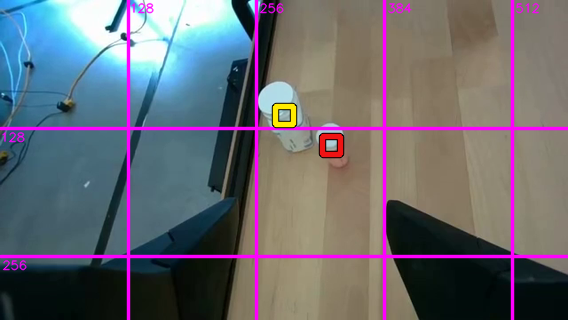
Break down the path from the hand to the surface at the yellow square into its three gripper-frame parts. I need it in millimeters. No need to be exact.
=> 13 mm left, 0 mm up, 193 mm forward
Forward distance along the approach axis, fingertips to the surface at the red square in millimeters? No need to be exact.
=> 170 mm
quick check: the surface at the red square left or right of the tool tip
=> right
